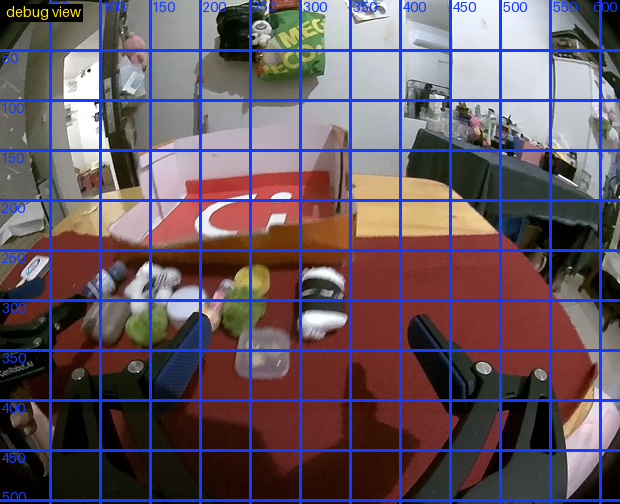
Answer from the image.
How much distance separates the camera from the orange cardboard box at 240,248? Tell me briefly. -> Looks like 22.4 centimetres.
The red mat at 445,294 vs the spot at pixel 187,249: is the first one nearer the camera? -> Yep
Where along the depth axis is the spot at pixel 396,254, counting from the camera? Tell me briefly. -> The camera is 24.0 centimetres from the spot at pixel 396,254.
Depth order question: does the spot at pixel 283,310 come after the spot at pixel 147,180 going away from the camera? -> Nope
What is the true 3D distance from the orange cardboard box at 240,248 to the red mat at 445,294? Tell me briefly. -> Best guess: 19.7 centimetres.
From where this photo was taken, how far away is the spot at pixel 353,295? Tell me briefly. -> That's 19.5 centimetres.
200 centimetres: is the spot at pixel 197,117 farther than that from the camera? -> Nope
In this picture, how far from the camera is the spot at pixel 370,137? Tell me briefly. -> That's 116.9 centimetres.
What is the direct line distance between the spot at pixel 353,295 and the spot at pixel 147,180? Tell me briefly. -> 35.3 centimetres or so.
